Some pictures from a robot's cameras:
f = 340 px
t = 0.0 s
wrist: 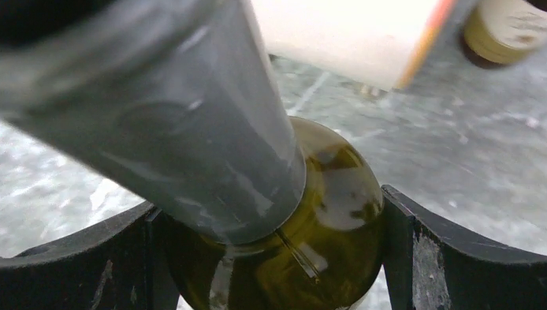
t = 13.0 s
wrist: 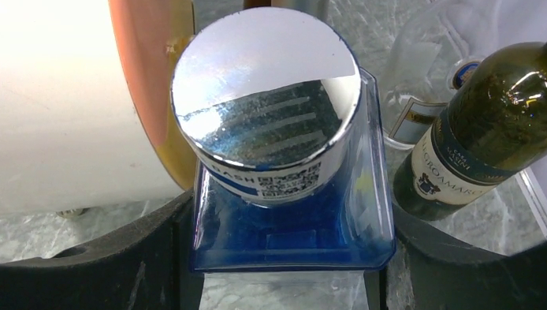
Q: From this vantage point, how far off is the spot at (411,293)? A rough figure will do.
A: I'd say 8 cm.
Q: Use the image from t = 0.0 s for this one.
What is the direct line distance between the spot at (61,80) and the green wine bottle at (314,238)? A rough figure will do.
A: I get 8 cm.
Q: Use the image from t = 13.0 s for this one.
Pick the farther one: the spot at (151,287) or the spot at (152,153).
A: The spot at (152,153) is the more distant one.
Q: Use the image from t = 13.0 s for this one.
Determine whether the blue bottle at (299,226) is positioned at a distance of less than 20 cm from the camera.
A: yes
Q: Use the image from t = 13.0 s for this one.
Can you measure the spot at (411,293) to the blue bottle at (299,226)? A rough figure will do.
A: That's roughly 3 cm.
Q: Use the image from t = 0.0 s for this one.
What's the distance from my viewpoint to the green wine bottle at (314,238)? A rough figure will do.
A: The green wine bottle at (314,238) sits about 10 cm away.
